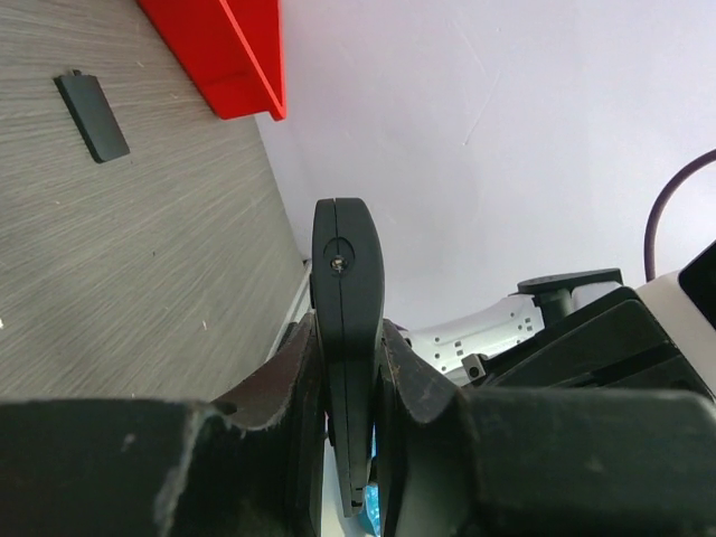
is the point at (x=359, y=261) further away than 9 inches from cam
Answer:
No
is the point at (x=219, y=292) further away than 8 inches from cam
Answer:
Yes
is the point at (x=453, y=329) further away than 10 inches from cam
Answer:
Yes
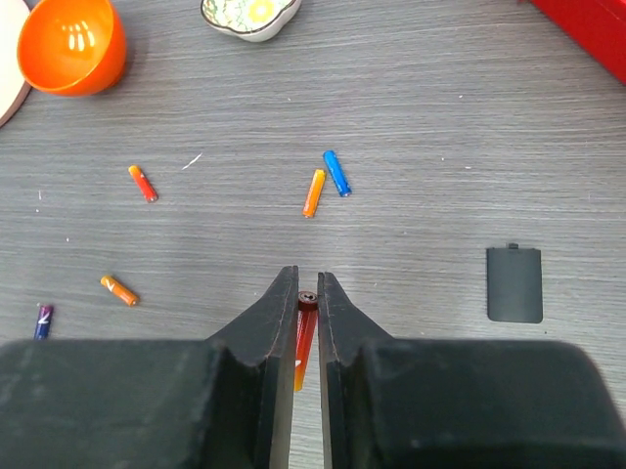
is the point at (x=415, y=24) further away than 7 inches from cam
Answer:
Yes
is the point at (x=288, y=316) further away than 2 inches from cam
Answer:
Yes
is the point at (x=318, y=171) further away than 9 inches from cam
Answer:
Yes
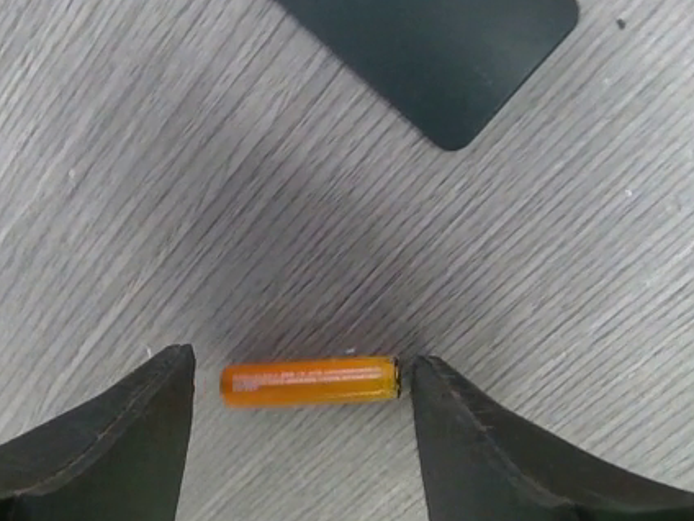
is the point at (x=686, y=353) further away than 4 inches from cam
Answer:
Yes
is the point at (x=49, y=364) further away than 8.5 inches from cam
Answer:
No
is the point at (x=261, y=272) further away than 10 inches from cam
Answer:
No
